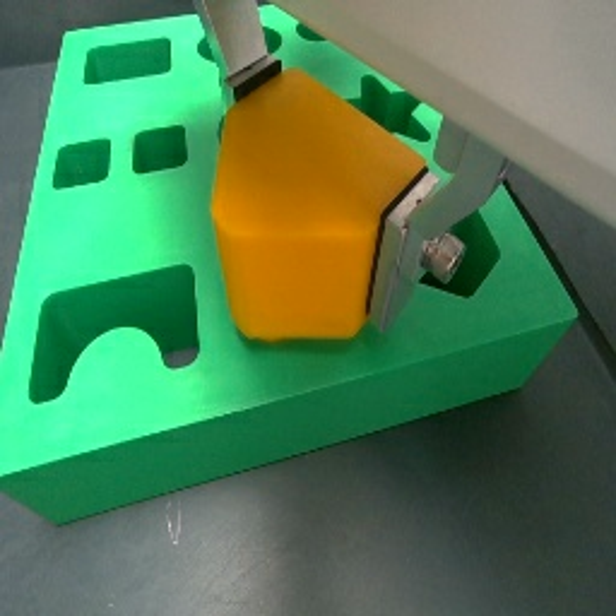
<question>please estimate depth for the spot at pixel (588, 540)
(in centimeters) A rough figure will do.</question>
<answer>Approx. 16 cm.</answer>
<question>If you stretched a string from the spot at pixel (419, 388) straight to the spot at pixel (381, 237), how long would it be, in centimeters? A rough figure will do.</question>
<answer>Approx. 6 cm.</answer>
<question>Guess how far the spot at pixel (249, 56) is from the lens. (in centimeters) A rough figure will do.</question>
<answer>Approx. 15 cm.</answer>
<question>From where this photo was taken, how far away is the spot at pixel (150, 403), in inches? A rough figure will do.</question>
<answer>Approx. 5 in.</answer>
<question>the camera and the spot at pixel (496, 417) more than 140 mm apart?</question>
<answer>Yes.</answer>
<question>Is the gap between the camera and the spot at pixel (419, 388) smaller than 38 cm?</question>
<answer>Yes.</answer>
